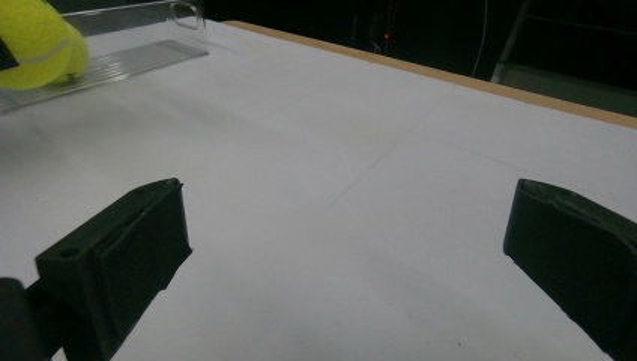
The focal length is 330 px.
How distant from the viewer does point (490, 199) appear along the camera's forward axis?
22.9 centimetres

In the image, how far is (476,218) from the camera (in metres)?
0.213

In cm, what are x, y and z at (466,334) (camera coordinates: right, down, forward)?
(6.9, 7.2, 15.1)

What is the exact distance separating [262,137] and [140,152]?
9.7 cm

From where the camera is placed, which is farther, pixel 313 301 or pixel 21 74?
pixel 21 74

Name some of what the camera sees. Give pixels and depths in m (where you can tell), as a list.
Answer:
- clear tray (135, 51)
- yellow ball (35, 38): 0.205 m

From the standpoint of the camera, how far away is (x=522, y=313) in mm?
160

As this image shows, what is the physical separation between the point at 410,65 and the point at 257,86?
0.244 m

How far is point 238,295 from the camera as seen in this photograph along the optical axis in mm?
162

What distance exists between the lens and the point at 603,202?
231 mm

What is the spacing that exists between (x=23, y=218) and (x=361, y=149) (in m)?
0.233

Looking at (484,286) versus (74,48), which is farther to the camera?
(74,48)

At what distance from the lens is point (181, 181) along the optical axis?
0.758 ft

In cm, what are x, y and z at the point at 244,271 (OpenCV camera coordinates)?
(-3.9, 4.8, 17.3)

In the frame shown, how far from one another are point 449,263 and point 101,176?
0.782ft

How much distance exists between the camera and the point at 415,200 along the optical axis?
22.5cm

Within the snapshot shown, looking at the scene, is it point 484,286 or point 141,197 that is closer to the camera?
point 141,197

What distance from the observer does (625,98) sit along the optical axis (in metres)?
1.205
